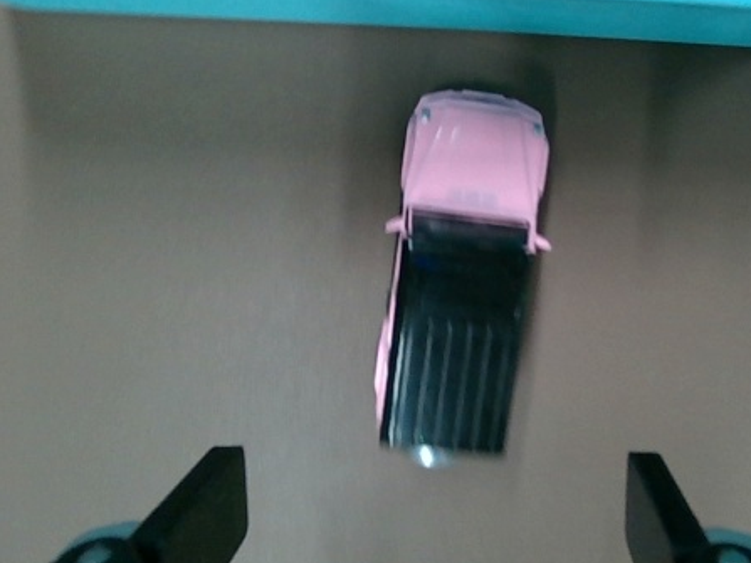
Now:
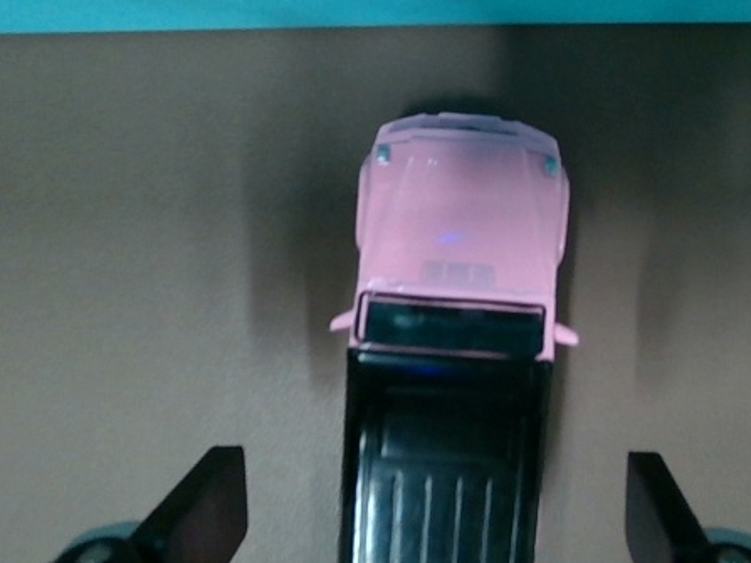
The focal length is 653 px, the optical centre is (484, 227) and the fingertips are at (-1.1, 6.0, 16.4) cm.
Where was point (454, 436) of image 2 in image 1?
[470, 295]
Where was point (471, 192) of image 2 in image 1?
[483, 145]
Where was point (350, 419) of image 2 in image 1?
[401, 285]
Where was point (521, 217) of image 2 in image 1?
[516, 164]
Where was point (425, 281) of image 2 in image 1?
[451, 202]
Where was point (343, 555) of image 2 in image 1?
[394, 375]
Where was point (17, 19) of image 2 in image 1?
[153, 8]
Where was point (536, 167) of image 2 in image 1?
[528, 131]
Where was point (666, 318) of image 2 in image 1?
[611, 243]
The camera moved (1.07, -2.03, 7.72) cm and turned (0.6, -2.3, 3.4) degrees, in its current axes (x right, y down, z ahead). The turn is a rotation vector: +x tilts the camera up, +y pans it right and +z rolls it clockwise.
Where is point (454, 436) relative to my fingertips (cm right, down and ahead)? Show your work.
In image 1: (470, 295)
Lens distortion: small
Corrected for the turn = (470, 295) rotated by (-0.6, 2.3, -3.4) degrees = (500, 302)
Shift in y = 302 - 436 = -134 px
Pixels from centre = 302 - 227 = 75 px
Depth = (focal length * move down - pixels from centre * move ahead) / shift = (653 * (-2.03) - 75 * 7.72) / (-134) = (-1325.59 - 579) / (-134) = -1904.59 / (-134) = 14.2 cm
Right of the camera = (x - centre x) * depth / focal length = (454 - 484) * 14.2 / 653 = -0.7 cm
Down from the camera = (y - centre y) * depth / focal length = (436 - 227) * 14.2 / 653 = 4.5 cm
Offset = (right, down, depth) - fingertips = (-0.7, 4.5, 14.2) - (-1.1, 6.0, 16.4) = (0.4, -1.5, -2.2) cm
Would the fingertips close on that exact spot? maybe
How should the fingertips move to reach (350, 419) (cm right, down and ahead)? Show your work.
In image 1: (401, 285)
Lens distortion: small
Corrected for the turn = (401, 285) rotated by (-0.6, 2.3, -3.4) degrees = (431, 296)
Shift in y = 296 - 419 = -123 px
Pixels from centre = 296 - 227 = 69 px
Depth = (focal length * move down - pixels from centre * move ahead) / shift = (653 * (-2.03) - 69 * 7.72) / (-123) = (-1325.59 - 532.68) / (-123) = -1858.27 / (-123) = 15.1 cm
Right of the camera = (x - centre x) * depth / focal length = (350 - 484) * 15.1 / 653 = -3.1 cm
Down from the camera = (y - centre y) * depth / focal length = (419 - 227) * 15.1 / 653 = 4.4 cm
Offset = (right, down, depth) - fingertips = (-3.1, 4.4, 15.1) - (-1.1, 6.0, 16.4) = (-2.0, -1.6, -1.3) cm
Would the fingertips close on that exact spot? maybe
